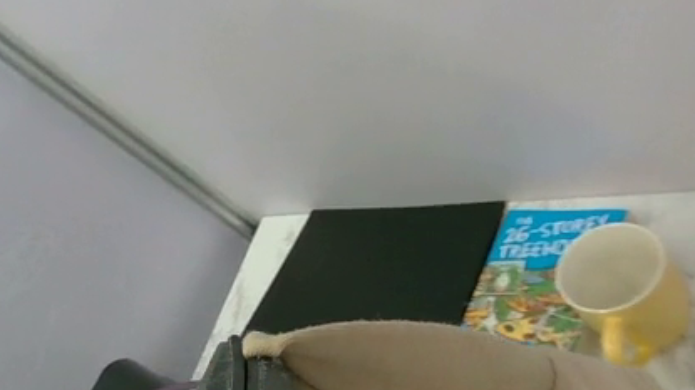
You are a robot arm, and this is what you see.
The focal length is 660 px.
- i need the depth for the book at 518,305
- ~25.2 inches
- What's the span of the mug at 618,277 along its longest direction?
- ~4.4 inches
